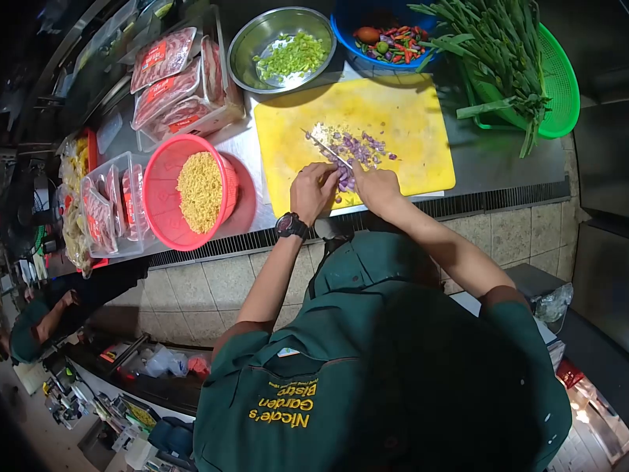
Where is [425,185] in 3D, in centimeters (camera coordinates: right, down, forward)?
(25.5, -11.7, 51.0)

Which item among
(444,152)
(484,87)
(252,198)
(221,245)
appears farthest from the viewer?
(221,245)

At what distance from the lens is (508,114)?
0.338 metres

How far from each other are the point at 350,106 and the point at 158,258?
1.734m

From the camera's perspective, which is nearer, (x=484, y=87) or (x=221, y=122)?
(x=484, y=87)

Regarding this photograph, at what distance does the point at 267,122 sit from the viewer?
0.528m

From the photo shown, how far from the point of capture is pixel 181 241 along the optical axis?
0.533m

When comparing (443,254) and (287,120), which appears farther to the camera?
(287,120)

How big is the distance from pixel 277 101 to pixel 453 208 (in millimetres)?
1178

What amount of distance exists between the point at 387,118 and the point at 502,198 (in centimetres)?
122.9

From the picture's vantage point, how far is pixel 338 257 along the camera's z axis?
50.4 centimetres

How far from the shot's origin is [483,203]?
47.27 inches

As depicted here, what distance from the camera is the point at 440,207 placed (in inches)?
49.09

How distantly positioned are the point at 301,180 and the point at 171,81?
1.330 ft

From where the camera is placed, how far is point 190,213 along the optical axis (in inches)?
22.00

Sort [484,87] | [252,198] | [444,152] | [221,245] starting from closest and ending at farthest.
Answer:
[484,87] → [444,152] → [252,198] → [221,245]

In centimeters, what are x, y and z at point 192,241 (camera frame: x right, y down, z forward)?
(-29.5, 1.2, 52.9)

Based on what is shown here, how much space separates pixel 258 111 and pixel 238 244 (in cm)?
110.3

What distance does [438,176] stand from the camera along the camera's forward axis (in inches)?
19.65

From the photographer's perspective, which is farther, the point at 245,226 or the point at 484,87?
the point at 245,226

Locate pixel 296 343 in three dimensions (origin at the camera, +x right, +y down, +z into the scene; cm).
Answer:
(-2.4, 12.8, 26.8)

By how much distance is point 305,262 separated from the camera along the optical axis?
1.434m

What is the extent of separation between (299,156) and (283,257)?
243 mm
